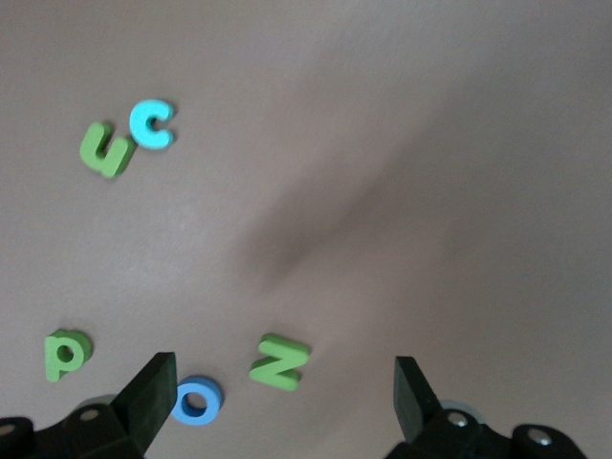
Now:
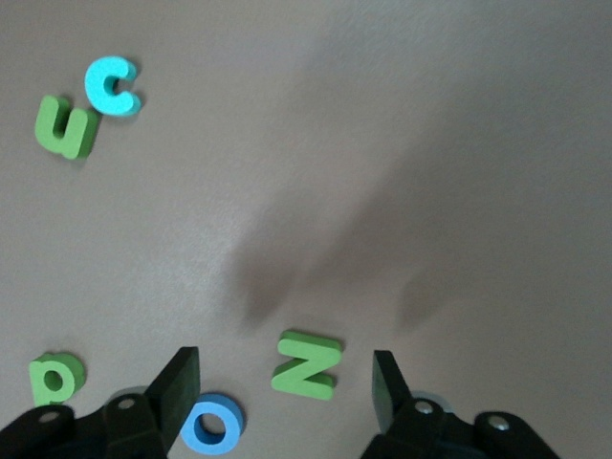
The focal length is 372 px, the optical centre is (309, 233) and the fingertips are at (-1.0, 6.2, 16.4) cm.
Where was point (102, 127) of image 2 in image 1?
[137, 153]
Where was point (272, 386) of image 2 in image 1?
[248, 376]
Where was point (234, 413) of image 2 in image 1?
[215, 393]
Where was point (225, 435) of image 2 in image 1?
[206, 410]
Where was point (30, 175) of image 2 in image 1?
[68, 183]
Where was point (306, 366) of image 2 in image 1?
[279, 364]
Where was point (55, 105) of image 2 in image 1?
[101, 131]
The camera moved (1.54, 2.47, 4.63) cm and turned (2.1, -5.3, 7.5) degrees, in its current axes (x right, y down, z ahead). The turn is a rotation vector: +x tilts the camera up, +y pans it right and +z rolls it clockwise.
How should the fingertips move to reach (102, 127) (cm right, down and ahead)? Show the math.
In image 1: (137, 153)
Lens distortion: small
Without the rotation = (137, 153) rotated by (-2.1, 5.3, -7.5) degrees = (170, 190)
Disparity in x = 170 − 102 = 68 px
Pixels from centre = 170 − 309 = -139 px
Depth = (focal length × move right − pixels from centre × move ahead) ÷ disparity = (372 × 1.54 − (-139) × 4.63) ÷ 68 = (572.88 − (-643.57)) ÷ 68 = 1216.45 ÷ 68 = 17.9 cm
Right of the camera = (x − centre x) × depth ÷ focal length = (102 − 309) × 17.9 ÷ 372 = -10.0 cm
Down from the camera = (y − centre y) × depth ÷ focal length = (127 − 233) × 17.9 ÷ 372 = -5.1 cm
From the fingertips = (right, down, depth) − fingertips = (-10.0, -5.1, 17.9) − (-1.0, 6.2, 16.4) = (-9.0, -11.3, 1.5) cm
If I closed now, would that point be between the fingertips? no
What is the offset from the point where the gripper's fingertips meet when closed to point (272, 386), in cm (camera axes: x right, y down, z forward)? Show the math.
In image 1: (248, 376)
Lens distortion: small
Without the rotation = (248, 376) rotated by (-2.1, 5.3, -7.5) degrees = (302, 395)
Disparity in x = 302 − 272 = 30 px
Pixels from centre = 302 − 309 = -7 px
Depth = (focal length × move right − pixels from centre × move ahead) ÷ disparity = (372 × 1.54 − (-7) × 4.63) ÷ 30 = (572.88 − (-32.41)) ÷ 30 = 605.29 ÷ 30 = 20.2 cm
Right of the camera = (x − centre x) × depth ÷ focal length = (272 − 309) × 20.2 ÷ 372 = -2.0 cm
Down from the camera = (y − centre y) × depth ÷ focal length = (386 − 233) × 20.2 ÷ 372 = 8.3 cm
From the fingertips = (right, down, depth) − fingertips = (-2.0, 8.3, 20.2) − (-1.0, 6.2, 16.4) = (-1.0, 2.1, 3.8) cm
If I closed now, would that point be between the fingertips? no
